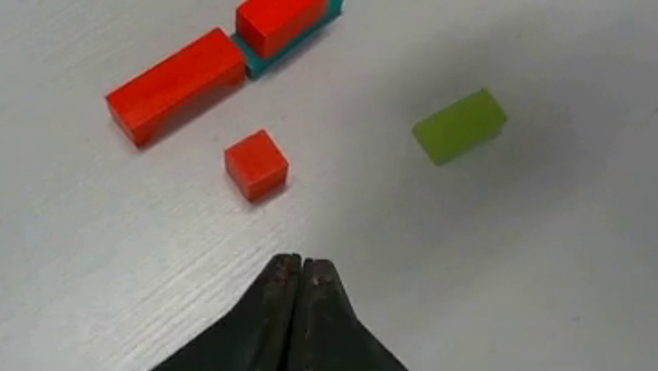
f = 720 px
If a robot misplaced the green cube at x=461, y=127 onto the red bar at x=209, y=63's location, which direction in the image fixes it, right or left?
Right

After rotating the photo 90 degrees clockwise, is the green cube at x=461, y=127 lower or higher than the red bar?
Lower

